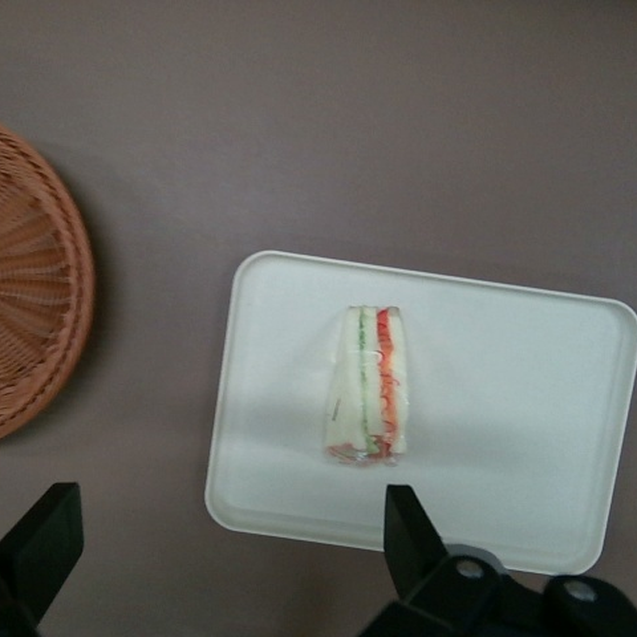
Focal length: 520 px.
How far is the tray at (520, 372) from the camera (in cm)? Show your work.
Real size ≈ 38.2 cm
Edge pixels: (220, 386), (620, 442)
Size in the image = √((620 − 220)² + (442 − 386)²) = 404 px
Depth = focal length × real size / size in the image = 520 × 38.2 / 404 = 49.2 cm
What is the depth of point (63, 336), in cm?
43.9
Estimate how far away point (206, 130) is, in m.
0.475
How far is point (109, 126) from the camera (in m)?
0.475
